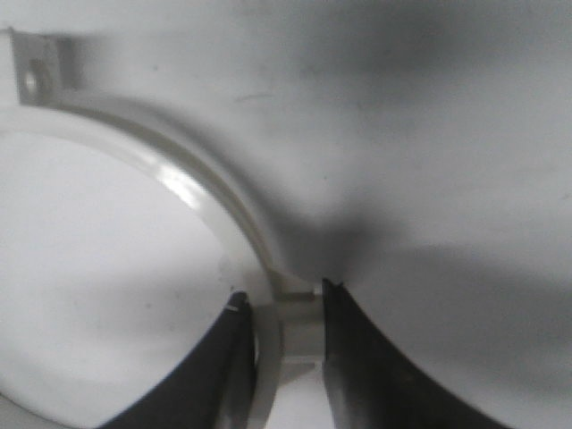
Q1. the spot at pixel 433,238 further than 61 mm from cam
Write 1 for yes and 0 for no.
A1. 1

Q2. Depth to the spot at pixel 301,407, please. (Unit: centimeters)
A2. Its depth is about 15.2 cm.

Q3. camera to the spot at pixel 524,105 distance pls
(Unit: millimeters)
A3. 125 mm from the camera.

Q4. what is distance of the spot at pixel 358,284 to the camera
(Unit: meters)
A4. I'd estimate 0.140 m.

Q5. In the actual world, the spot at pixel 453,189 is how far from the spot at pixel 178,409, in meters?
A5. That's roughly 0.099 m.

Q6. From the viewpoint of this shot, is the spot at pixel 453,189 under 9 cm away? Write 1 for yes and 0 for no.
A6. 0

